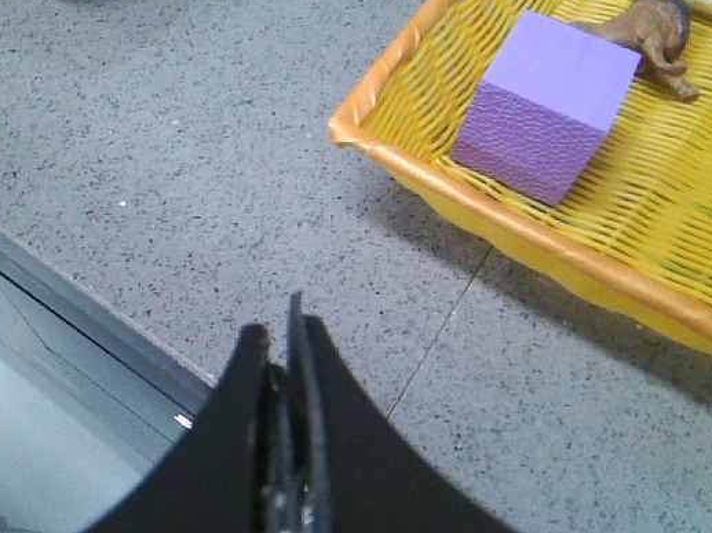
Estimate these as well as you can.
To push the yellow basket at (628, 241) out of the shot without it ever being centred, should the camera turn left or right?

left

Taking max over x of the image's centre point and the yellow basket at (628, 241), which would be picked, the centre or the object?

the object

